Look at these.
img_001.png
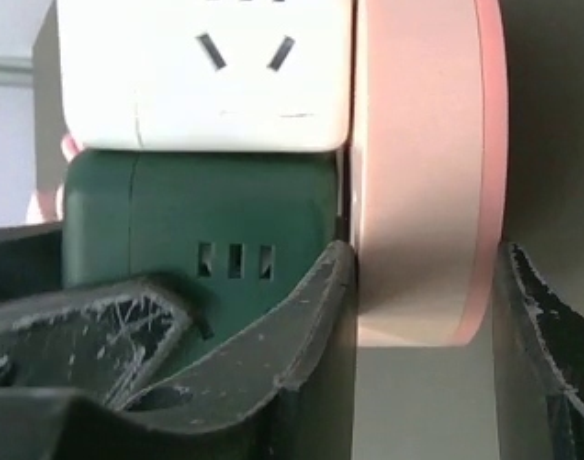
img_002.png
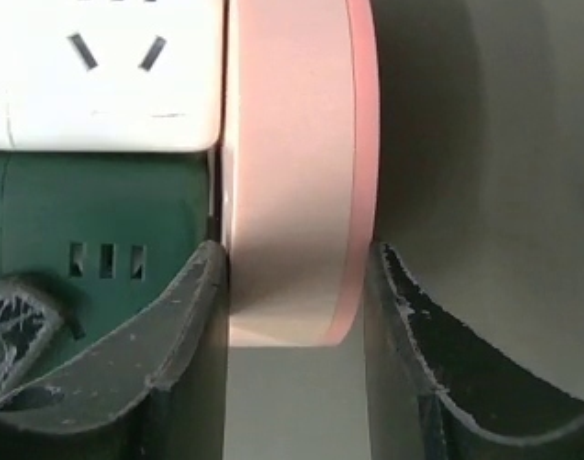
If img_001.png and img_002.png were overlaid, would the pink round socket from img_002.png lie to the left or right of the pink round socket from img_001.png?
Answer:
left
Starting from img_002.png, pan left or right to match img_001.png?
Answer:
left
